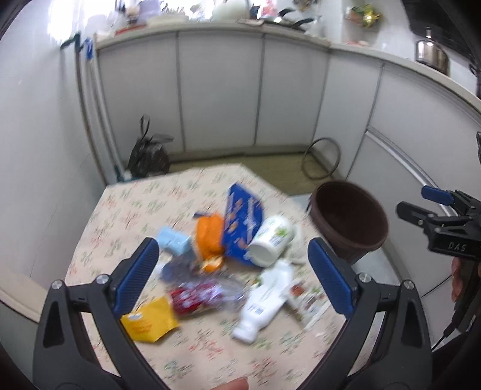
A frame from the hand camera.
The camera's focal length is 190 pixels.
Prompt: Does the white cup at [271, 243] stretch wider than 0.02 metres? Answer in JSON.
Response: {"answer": true}

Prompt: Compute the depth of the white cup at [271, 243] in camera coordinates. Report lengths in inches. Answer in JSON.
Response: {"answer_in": 11.1}

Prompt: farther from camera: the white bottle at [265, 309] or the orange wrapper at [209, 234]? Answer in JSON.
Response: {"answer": "orange wrapper"}

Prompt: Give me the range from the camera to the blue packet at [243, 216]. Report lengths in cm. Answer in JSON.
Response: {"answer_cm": 36.2}

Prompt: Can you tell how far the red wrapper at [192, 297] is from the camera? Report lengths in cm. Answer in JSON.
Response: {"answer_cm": 24.1}

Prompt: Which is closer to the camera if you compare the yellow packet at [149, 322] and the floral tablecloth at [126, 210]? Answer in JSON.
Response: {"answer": "yellow packet"}

